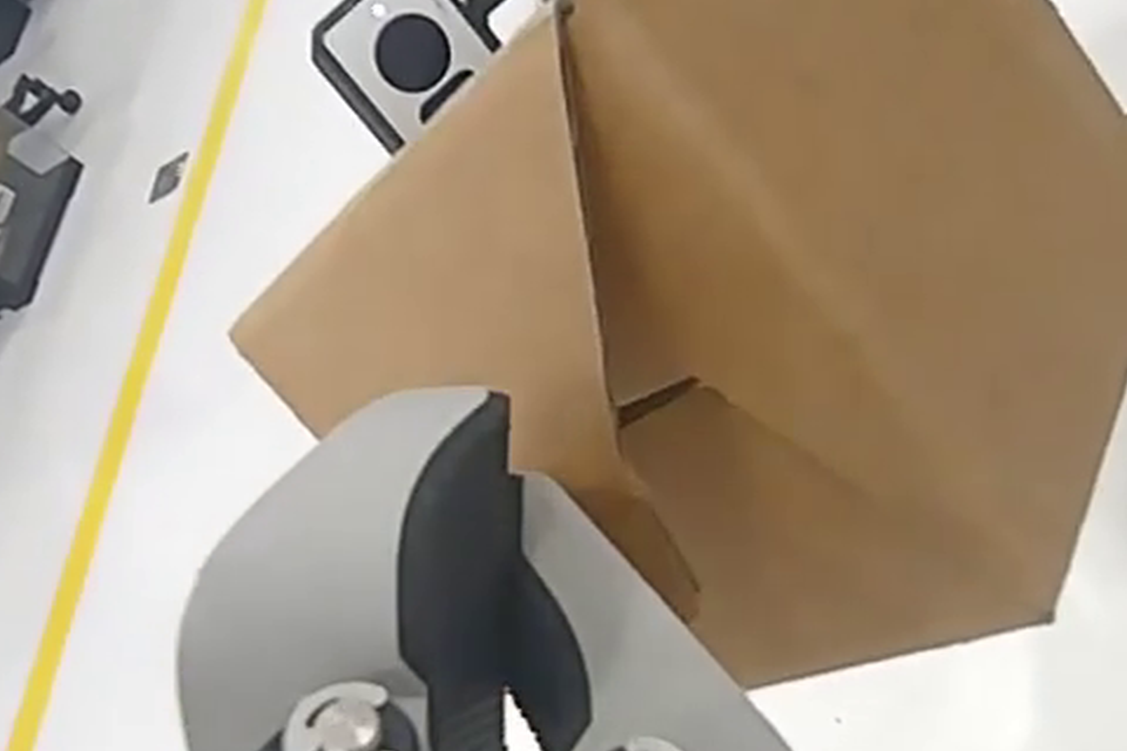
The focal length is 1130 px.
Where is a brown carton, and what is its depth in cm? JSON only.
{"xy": [797, 238], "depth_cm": 11.7}
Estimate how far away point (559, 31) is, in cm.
11.1
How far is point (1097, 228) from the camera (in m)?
0.149
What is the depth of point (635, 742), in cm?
8.9
